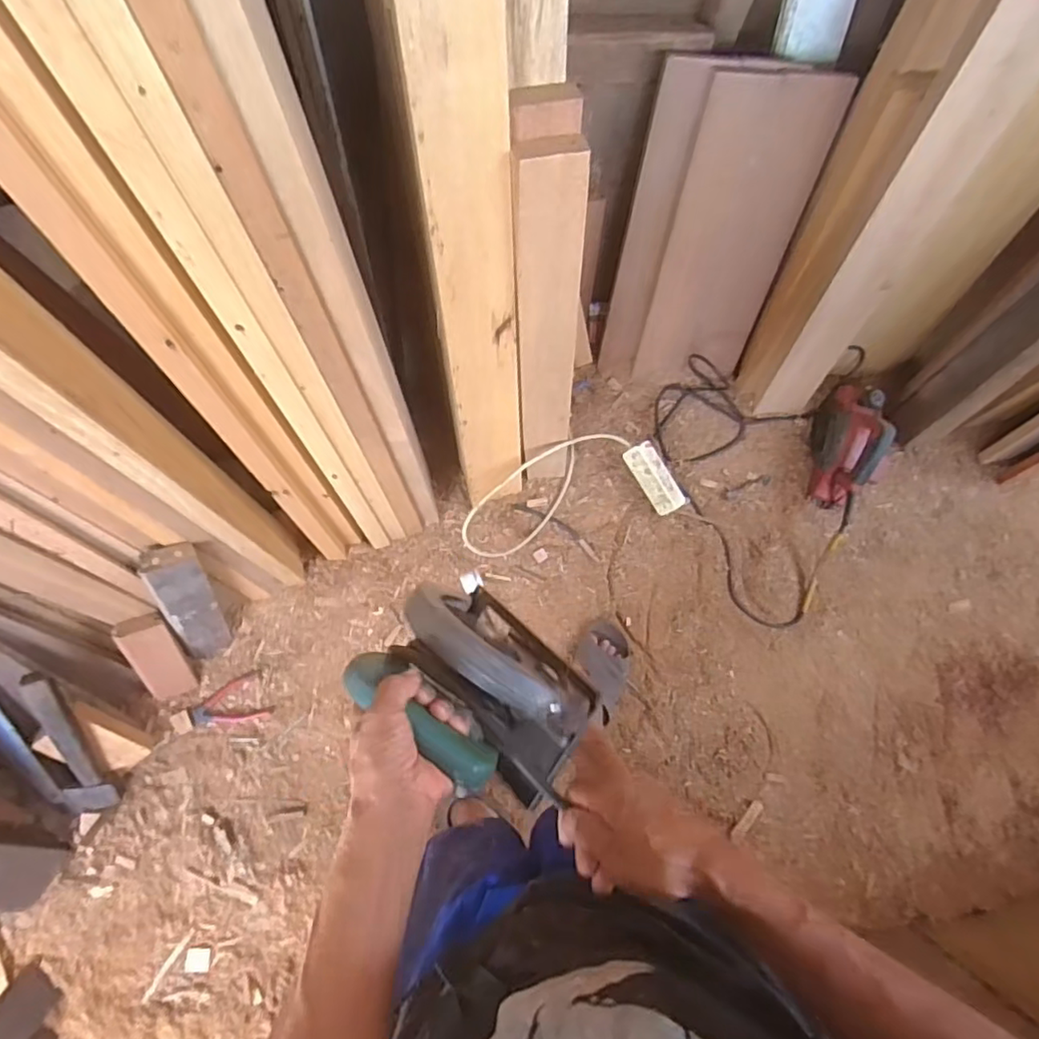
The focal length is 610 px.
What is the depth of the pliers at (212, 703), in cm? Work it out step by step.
Opposite edges: (192, 724), (261, 670)
Real size across the line of sight ≈ 17.6 cm
Apparent size = √((261 - 192)² + (724 - 670)²) = 88 px
Depth = focal length · real size / apparent size = 610 · 17.6 / 88 = 122.0 cm
